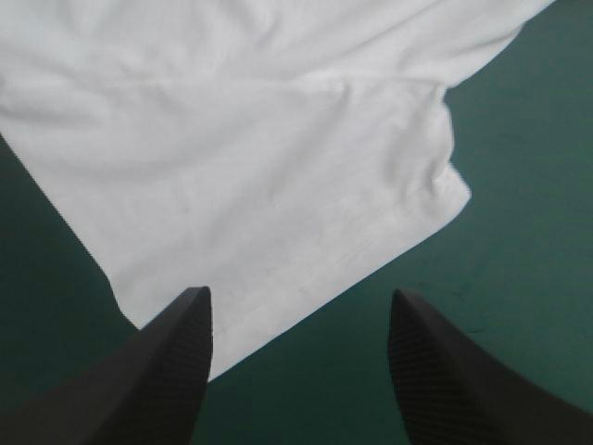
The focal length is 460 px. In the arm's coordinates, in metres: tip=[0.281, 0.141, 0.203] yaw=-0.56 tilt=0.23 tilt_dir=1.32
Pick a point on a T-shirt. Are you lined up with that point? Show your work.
T-shirt: at (258, 139)
Where the gripper would land: (313, 231)
Gap right in the picture ≈ -0.030 m
Gap up in the picture ≈ 0.047 m
Picture right, in the arm's axes = (cos(yaw), sin(yaw)) = (cos(-0.56), sin(-0.56)) = (0.847, -0.531)
Picture up, in the arm's axes = (-sin(yaw), cos(yaw)) = (0.531, 0.847)
Move = gap right × picture right + gap up × picture up = -0.030 × (0.847, -0.531) + 0.047 × (0.531, 0.847) = (0.000, 0.056) m
Target = tip + move = (0.281, 0.141) + (0.000, 0.056) = (0.281, 0.197) m
Distance to move = √(0.000² + 0.056²) = 0.056 m
Lined up (within 0.02 m)? 0.056 ≥ 0.02, so no
